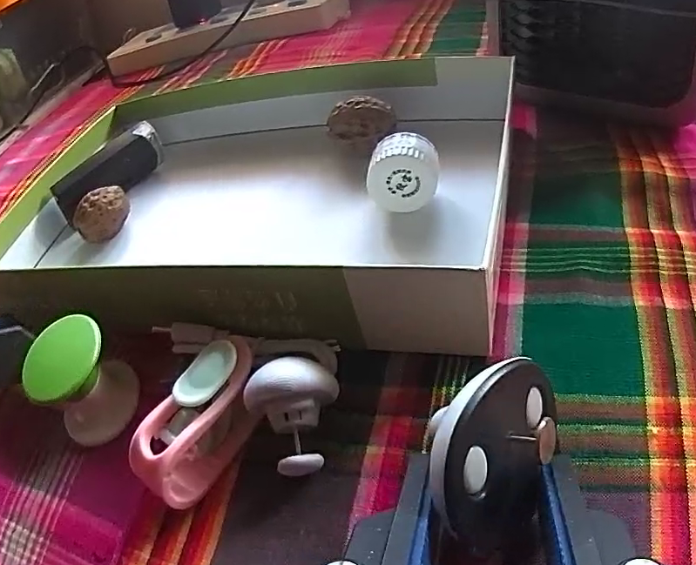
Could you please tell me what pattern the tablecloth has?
Multicoloured plaid

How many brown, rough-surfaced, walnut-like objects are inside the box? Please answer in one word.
Two

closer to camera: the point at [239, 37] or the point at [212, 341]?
point at [212, 341]

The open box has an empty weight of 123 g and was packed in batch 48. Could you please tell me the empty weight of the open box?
123 g

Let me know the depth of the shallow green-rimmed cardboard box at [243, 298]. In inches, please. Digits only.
6.3

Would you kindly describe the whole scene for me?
A shallow open box sits on a brightly coloured cloth, holding a few small items such as a white cap-like object, a dark oblong object and some brown, rough-surfaced pieces. In front of it lie a green-topped object, a pink looped item and a grey mushroom-shaped piece. Part of a dark gripper is visible at the bottom, and a power strip and a dark container are in the background.

